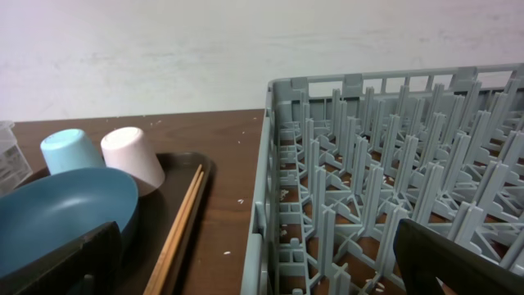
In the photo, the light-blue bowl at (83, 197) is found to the left of the gripper.
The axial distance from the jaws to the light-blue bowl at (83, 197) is 8.9 inches.
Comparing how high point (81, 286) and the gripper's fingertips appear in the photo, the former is lower.
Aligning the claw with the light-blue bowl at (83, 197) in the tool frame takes 9.6 inches to the left and 5.6 inches down.
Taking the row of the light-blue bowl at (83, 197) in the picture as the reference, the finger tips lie below it.
